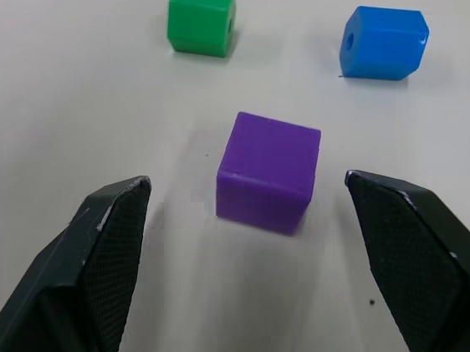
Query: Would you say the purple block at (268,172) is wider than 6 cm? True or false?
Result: False
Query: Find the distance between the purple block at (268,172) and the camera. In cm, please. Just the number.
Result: 9.8
